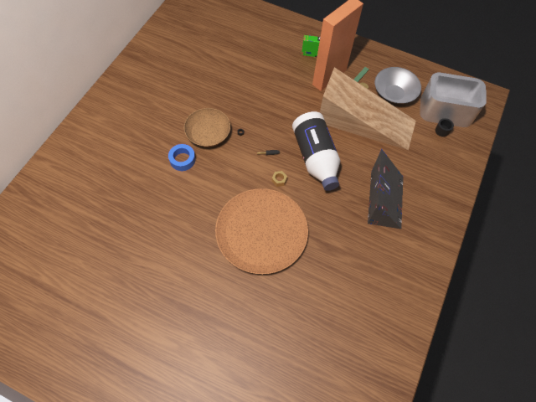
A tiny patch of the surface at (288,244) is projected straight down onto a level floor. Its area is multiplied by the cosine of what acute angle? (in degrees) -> 0 degrees.
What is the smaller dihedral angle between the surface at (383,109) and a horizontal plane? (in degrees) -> 24 degrees.
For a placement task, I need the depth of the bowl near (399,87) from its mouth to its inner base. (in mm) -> 25 millimetres.
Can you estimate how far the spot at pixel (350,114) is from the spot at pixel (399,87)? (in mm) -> 179 millimetres.
